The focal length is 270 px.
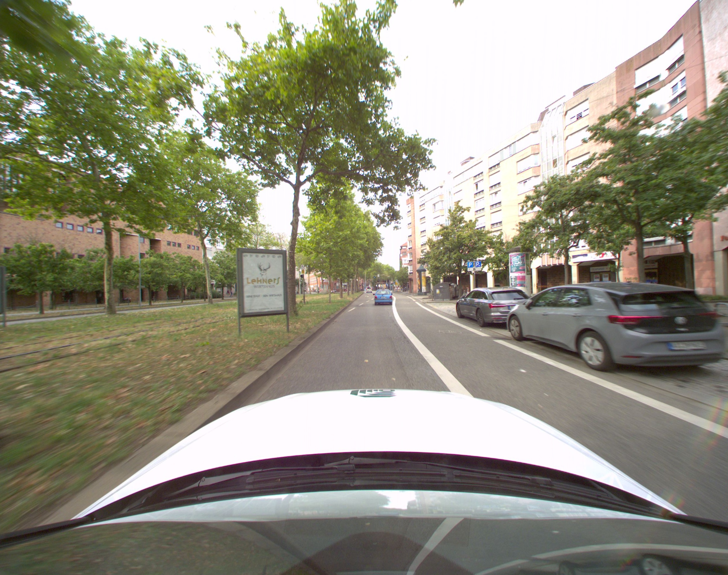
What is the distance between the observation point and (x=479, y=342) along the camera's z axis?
7.31m

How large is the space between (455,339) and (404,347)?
6.38 ft

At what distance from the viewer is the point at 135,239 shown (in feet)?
163

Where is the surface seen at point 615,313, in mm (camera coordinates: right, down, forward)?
(4144, 454, 4583)

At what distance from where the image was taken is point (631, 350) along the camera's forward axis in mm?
4407

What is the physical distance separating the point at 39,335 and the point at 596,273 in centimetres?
4259

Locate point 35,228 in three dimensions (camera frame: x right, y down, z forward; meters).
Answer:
(-45.06, -7.59, 36.82)

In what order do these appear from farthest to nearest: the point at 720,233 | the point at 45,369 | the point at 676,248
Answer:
1. the point at 676,248
2. the point at 720,233
3. the point at 45,369

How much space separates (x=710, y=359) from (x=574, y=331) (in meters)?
1.74

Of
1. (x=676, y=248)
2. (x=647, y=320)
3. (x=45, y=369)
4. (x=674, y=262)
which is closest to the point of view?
(x=647, y=320)

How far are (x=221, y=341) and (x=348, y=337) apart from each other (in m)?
3.45

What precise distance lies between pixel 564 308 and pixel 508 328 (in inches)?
103

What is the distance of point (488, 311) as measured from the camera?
9735 mm

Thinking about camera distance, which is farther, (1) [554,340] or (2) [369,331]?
(2) [369,331]

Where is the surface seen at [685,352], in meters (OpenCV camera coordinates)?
(4.94, 1.03, 4.25)

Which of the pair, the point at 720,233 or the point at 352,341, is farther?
the point at 720,233

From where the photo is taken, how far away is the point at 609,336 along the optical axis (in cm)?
459

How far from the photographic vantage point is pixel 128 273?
2950 cm

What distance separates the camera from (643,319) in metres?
4.39

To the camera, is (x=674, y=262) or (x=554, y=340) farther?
(x=674, y=262)

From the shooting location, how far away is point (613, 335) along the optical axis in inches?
179

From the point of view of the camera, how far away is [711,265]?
62.5ft

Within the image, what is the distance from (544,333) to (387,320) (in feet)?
23.0
